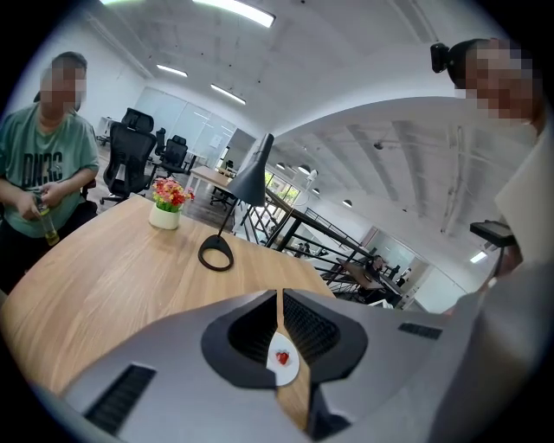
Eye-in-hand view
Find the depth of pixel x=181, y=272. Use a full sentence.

The distance between the lens and pixel x=181, y=272 is 0.333 metres.

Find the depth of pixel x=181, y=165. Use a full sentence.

The distance between the lens and pixel x=181, y=165 is 2.447 metres.

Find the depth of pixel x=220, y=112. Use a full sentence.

The distance between the lens and pixel x=220, y=112 is 3.521 metres.

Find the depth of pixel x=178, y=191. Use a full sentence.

The distance between the lens and pixel x=178, y=191 is 0.401 metres.

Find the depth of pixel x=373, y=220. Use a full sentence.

The distance between the lens and pixel x=373, y=220 is 4.756 metres.

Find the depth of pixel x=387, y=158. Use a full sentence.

The distance between the lens and pixel x=387, y=158 is 2.562 metres.

